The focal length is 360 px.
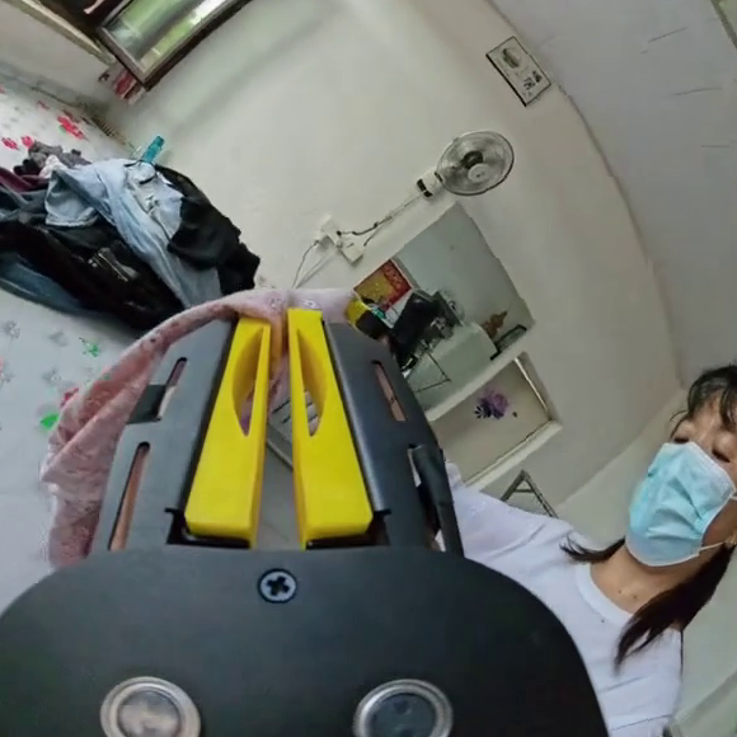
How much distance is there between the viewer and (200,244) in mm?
949

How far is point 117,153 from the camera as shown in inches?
55.86

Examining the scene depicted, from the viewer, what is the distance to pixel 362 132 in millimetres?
1895

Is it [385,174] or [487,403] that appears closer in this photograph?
[385,174]

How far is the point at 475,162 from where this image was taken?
178.2 centimetres

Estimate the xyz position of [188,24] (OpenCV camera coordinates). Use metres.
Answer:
(-0.891, -1.887, 1.198)

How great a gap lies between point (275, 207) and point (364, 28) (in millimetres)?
1329

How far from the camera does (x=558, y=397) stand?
3.026 metres

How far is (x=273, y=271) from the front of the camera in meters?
2.175

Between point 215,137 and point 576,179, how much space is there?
8.369ft

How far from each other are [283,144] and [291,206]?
0.397 metres

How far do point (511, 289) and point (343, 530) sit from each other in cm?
277.0

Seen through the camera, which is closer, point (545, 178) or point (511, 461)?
point (545, 178)

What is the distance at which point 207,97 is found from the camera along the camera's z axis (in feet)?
5.341

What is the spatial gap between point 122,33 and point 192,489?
252.1 cm

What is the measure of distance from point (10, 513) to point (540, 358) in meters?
3.140

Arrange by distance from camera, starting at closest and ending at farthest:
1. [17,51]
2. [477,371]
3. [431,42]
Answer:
[17,51], [431,42], [477,371]

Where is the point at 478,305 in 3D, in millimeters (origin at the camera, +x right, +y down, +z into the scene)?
(809, -432, 2565)

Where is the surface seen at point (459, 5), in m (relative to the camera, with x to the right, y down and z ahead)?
(0.791, -2.322, 1.601)

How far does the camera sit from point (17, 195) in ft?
1.727

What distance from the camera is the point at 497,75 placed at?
1850 millimetres

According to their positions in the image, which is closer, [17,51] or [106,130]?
[17,51]

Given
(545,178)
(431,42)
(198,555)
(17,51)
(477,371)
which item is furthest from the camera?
(477,371)
